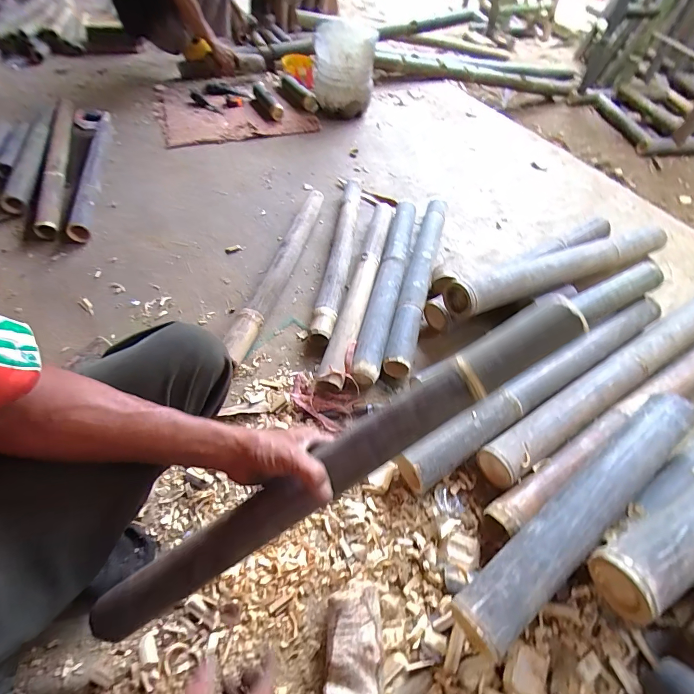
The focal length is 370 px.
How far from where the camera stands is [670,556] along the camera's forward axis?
457 mm

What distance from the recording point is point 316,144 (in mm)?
1403

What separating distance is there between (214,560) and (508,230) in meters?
1.138

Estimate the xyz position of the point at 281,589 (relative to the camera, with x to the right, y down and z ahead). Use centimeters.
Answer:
(-9.8, 36.2, 54.7)

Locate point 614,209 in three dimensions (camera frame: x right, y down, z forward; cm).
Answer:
(90.6, -46.5, 124.1)

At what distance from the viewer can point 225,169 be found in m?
1.234

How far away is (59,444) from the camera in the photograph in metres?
0.342

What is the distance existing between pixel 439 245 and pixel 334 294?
1.301ft

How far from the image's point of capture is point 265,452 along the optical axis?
39.6cm

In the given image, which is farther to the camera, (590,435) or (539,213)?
(539,213)

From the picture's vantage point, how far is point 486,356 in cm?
44.8

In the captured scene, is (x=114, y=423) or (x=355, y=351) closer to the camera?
(x=114, y=423)

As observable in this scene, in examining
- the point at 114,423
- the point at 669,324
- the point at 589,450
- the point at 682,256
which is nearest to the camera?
the point at 114,423

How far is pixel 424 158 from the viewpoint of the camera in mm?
1301

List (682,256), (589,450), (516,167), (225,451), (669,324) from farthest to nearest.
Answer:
(516,167)
(682,256)
(669,324)
(589,450)
(225,451)

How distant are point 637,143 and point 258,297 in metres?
2.258

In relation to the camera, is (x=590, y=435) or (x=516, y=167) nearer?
(x=590, y=435)

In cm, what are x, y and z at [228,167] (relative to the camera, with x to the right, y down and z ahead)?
(-39.9, -60.5, 123.4)

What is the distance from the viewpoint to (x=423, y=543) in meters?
0.590

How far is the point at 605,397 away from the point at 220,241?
99.9 cm

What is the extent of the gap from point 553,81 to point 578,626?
2.684 m

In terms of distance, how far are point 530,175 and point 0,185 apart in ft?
5.609

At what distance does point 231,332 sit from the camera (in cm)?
78.0
